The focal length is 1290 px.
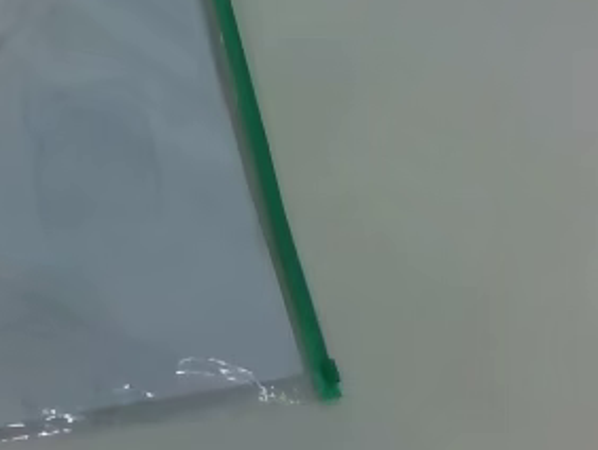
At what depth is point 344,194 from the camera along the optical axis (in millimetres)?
667

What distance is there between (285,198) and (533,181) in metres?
0.131

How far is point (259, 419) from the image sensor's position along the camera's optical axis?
58.9 cm

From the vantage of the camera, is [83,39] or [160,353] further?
[83,39]

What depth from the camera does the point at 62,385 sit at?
0.585 meters

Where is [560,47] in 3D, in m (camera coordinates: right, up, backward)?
(0.145, 0.099, -0.742)

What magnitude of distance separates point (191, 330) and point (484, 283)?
0.484 ft

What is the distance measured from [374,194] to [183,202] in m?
0.099

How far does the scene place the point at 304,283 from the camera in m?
0.632

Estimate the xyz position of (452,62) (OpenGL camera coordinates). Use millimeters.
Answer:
(84, 90, -726)

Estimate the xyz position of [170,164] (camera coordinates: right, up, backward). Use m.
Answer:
(-0.066, 0.031, -0.663)

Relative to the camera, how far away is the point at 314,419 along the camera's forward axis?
23.35 inches

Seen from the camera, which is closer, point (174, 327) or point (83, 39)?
point (174, 327)

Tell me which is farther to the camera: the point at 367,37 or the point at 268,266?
the point at 367,37

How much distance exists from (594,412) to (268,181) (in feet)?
0.634

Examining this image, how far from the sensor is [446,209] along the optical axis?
0.669m

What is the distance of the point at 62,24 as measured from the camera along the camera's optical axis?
2.320ft

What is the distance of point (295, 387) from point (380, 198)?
11.9cm

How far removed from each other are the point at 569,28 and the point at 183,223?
260mm

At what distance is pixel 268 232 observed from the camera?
0.647 meters

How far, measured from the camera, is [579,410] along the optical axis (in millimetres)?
614
